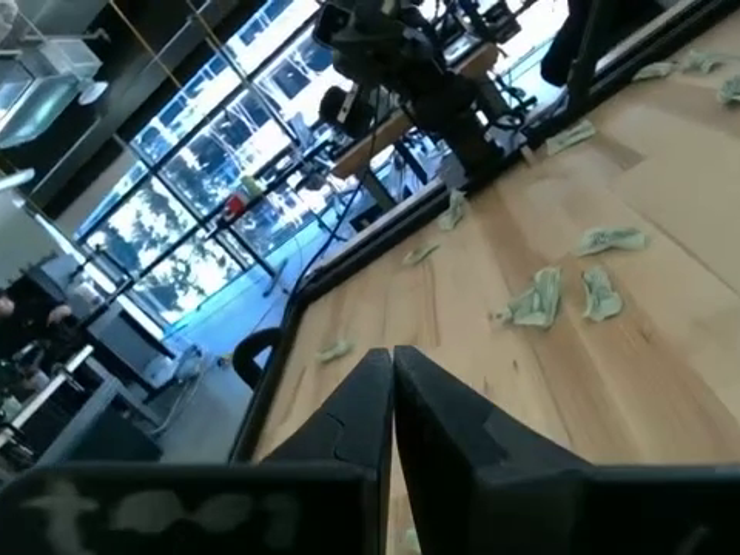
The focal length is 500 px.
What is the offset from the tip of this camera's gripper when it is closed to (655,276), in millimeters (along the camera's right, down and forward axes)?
(191, -21, 240)

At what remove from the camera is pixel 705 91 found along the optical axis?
0.51 m

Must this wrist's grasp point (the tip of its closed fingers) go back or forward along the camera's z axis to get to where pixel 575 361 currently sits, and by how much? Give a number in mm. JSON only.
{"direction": "forward", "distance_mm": 227}

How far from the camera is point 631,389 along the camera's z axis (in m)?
0.29

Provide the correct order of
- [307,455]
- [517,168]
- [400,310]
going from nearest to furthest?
[307,455] < [400,310] < [517,168]

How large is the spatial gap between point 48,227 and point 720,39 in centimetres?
523.5

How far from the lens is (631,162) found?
0.49 meters

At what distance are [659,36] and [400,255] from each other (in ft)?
1.44

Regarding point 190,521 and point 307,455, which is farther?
point 307,455

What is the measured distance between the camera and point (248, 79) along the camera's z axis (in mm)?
4103

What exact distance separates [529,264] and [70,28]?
15.757 feet

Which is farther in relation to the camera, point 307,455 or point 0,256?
point 0,256

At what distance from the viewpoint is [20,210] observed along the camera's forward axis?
4480 mm

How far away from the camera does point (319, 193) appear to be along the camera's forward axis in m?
4.11

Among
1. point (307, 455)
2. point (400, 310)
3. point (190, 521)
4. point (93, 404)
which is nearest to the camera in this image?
point (190, 521)

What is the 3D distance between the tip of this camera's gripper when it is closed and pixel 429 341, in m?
0.37

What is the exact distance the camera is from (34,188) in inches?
176.61

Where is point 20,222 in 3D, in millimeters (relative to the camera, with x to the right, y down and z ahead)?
(-3186, -499, 4391)

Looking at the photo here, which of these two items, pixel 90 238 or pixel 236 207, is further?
pixel 90 238

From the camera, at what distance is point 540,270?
1.476 feet

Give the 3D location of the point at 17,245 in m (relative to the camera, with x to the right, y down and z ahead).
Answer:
(-3.097, -0.277, 4.228)

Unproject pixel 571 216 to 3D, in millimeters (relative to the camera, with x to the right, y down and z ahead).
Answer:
(193, -58, 487)

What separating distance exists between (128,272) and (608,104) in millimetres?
4755

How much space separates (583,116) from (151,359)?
4.32 metres

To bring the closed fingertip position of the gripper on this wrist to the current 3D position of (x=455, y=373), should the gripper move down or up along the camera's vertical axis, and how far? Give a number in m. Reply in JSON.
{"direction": "down", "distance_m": 0.058}

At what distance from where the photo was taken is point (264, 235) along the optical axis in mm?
4240

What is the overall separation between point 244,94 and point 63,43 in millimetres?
1514
